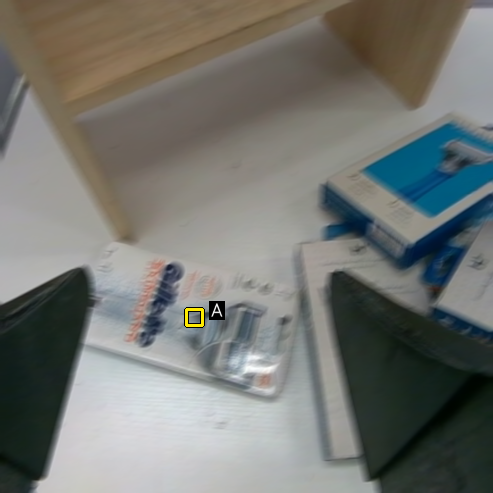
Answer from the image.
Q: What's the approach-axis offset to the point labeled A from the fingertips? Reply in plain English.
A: About 5 inches along the axis.
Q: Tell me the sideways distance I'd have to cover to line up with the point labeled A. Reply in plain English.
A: Estimate: 1 inch left.
